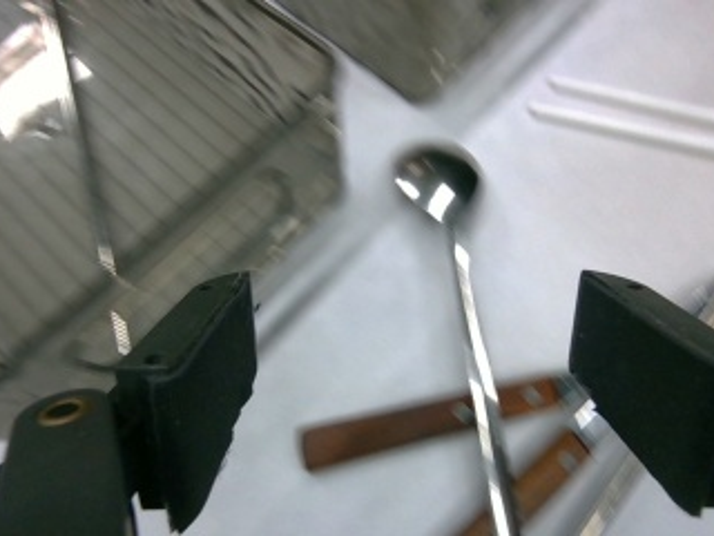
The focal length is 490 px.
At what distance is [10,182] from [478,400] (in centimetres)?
22.8

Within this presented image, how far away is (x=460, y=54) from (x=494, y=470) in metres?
0.176

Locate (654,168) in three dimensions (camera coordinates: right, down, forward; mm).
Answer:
(136, -45, 214)

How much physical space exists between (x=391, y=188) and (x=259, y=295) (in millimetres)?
75

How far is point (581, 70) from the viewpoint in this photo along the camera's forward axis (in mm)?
233

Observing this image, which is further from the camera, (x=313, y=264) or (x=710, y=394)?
(x=313, y=264)

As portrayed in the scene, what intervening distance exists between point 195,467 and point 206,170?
173mm

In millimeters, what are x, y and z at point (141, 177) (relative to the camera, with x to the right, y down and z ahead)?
(-98, -41, 224)

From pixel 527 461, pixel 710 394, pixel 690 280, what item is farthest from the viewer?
pixel 690 280

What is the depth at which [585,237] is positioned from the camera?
0.206 metres

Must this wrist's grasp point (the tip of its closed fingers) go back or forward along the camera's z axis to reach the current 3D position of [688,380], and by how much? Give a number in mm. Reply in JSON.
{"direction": "back", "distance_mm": 44}

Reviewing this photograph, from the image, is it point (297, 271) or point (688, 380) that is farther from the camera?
point (297, 271)

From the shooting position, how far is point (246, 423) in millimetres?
189

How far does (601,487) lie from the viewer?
0.571 feet

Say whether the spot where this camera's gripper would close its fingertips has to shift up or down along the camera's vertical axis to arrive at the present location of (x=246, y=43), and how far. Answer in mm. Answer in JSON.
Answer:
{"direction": "up", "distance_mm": 92}

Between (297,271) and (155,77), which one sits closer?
(297,271)

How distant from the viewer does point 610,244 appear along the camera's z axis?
20.4cm

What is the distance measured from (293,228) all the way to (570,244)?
0.118 m

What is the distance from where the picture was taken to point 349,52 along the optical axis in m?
0.238

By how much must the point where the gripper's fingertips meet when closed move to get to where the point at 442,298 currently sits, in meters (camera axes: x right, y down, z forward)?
(0.022, 0.005, 0.088)

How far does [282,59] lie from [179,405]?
14.0 centimetres

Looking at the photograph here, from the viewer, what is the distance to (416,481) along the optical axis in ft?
0.585

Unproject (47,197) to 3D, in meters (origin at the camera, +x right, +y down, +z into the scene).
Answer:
(-0.139, -0.032, 0.223)

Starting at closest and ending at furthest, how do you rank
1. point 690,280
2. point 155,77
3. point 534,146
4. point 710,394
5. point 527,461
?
1. point 710,394
2. point 527,461
3. point 690,280
4. point 534,146
5. point 155,77

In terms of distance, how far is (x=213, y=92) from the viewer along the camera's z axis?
23.7 cm

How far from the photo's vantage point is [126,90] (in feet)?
0.786

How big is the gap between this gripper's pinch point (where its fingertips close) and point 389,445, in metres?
0.085
